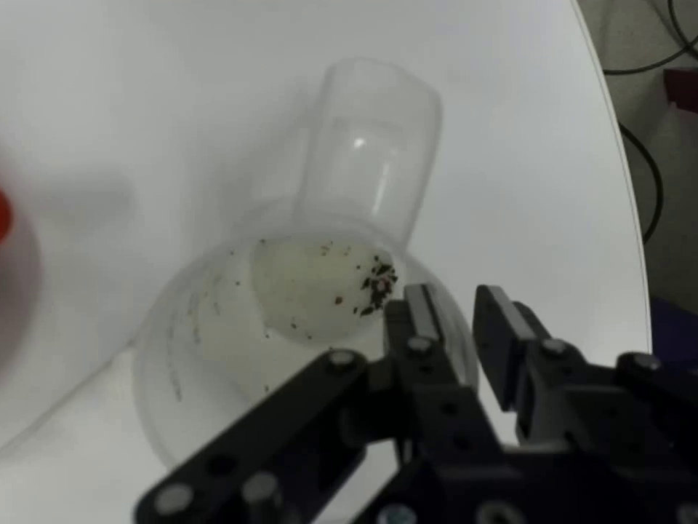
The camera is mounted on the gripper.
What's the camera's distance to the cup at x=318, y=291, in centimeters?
21.6 centimeters
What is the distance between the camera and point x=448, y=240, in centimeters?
20.9 centimeters
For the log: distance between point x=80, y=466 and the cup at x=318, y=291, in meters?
0.138 meters
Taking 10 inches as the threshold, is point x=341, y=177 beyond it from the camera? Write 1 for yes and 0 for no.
0
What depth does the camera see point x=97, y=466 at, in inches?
9.6 inches
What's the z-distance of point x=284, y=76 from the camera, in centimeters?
19.3 centimeters
